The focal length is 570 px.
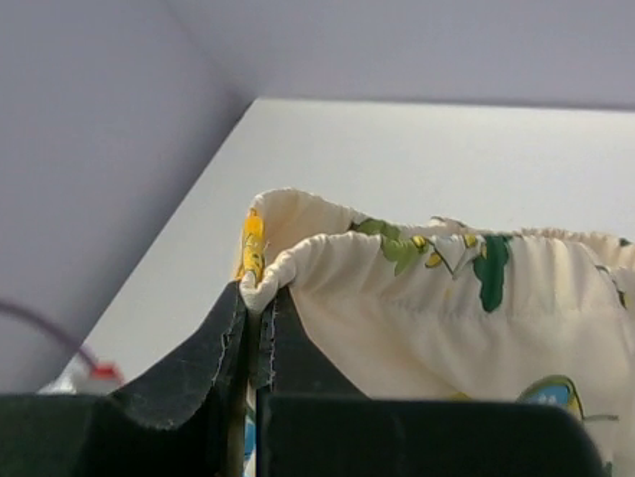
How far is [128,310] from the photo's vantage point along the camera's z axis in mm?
768

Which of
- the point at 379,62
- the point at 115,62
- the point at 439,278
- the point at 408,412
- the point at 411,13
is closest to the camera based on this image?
the point at 408,412

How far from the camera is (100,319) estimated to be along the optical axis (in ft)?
2.722

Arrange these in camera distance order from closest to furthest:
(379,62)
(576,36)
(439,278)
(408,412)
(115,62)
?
1. (408,412)
2. (439,278)
3. (576,36)
4. (379,62)
5. (115,62)

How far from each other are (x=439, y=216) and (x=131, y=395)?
1.737 ft

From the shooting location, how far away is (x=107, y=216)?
0.817m

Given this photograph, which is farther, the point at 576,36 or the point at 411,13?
the point at 411,13

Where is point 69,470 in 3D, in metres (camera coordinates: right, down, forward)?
(-0.014, 0.013, 0.031)

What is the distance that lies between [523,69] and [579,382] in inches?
18.16

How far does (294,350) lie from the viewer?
0.097 meters

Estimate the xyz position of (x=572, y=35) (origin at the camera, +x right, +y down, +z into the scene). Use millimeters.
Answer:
(228, -182, 515)

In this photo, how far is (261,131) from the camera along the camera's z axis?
845 mm

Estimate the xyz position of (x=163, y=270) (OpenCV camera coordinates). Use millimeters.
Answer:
(-216, 44, 779)

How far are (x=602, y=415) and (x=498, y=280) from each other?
6.0cm

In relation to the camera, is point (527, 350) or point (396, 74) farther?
point (396, 74)

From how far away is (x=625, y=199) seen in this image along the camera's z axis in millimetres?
500

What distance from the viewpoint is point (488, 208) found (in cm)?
56.5

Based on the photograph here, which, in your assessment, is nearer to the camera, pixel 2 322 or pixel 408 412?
pixel 408 412

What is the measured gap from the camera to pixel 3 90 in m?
0.680

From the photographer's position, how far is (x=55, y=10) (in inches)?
27.77

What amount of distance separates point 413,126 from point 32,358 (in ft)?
1.996

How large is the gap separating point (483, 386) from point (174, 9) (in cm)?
79.1

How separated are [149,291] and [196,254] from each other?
8.6 centimetres
